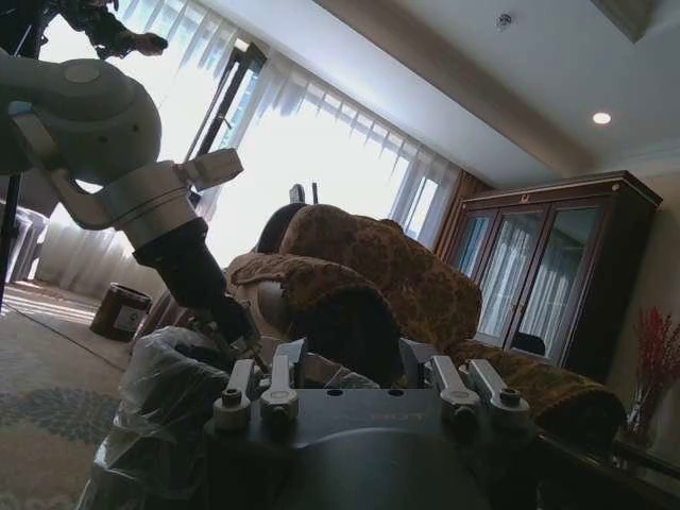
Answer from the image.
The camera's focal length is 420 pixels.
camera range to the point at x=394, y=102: 3417 mm
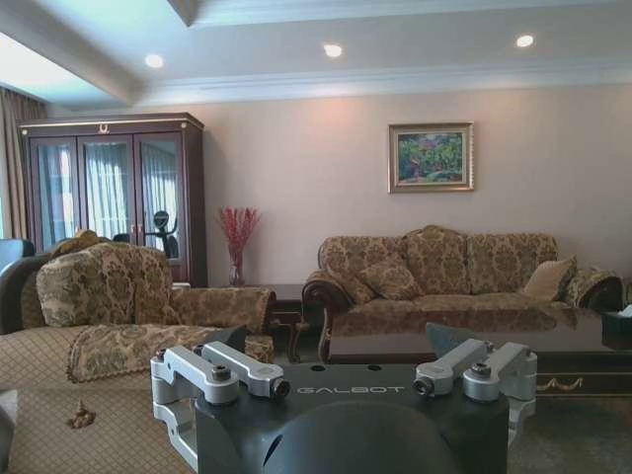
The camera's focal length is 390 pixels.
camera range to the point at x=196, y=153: 3560 mm
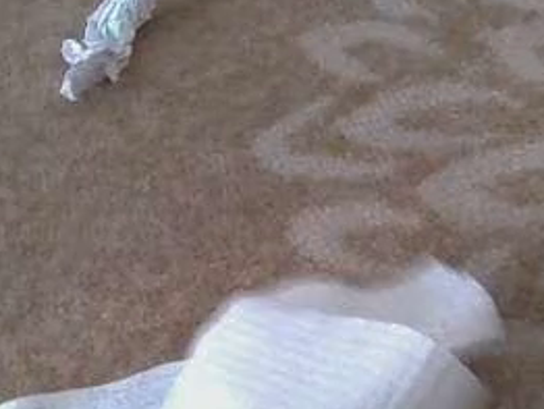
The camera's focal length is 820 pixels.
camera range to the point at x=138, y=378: 244 mm
